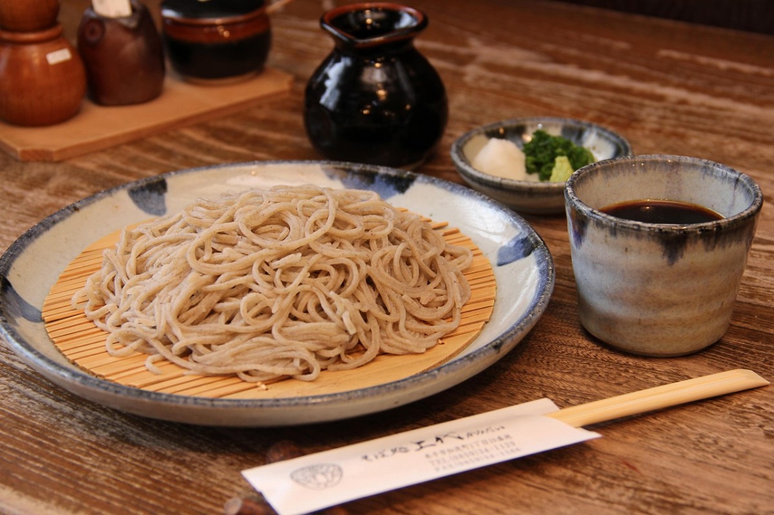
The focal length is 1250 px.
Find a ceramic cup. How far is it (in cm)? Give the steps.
Pixel: (658, 258)
Opposite edges: (642, 353), (676, 157)
Size in pixels = √((676 − 642)² + (353 − 157)²) = 199 px
True size ≈ 8.0 cm
Distance = focal length × true size ÷ size in pixels = 1250 × 8.0 ÷ 199 = 50.3 cm
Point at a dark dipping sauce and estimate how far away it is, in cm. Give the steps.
Pixel: (662, 211)
Opposite edges: (600, 209), (722, 216)
Size in pixels = √((722 − 600)² + (216 − 209)²) = 122 px
True size ≈ 5.1 cm
Distance = focal length × true size ÷ size in pixels = 1250 × 5.1 ÷ 122 = 52.3 cm
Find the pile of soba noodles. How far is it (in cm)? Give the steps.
Pixel: (277, 285)
Opposite edges: (76, 294), (460, 275)
Size in pixels = √((460 − 76)² + (294 − 275)²) = 384 px
True size ≈ 15.9 cm
Distance = focal length × true size ÷ size in pixels = 1250 × 15.9 ÷ 384 = 51.8 cm
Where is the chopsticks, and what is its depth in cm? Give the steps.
Pixel: (658, 397)
Opposite edges: (545, 415), (765, 379)
Size in pixels = √((765 − 545)² + (415 − 379)²) = 223 px
True size ≈ 8.5 cm
Distance = focal length × true size ÷ size in pixels = 1250 × 8.5 ÷ 223 = 47.6 cm
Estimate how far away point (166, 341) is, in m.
0.50
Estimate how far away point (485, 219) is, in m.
0.59
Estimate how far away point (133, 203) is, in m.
0.61
